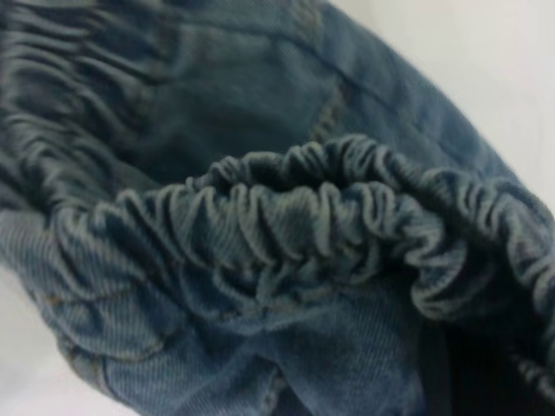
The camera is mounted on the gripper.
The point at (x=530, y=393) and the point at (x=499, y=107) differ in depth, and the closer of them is the point at (x=530, y=393).
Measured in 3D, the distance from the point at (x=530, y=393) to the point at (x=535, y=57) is 22 centimetres.
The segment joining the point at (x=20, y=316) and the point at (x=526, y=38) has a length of 24 centimetres.
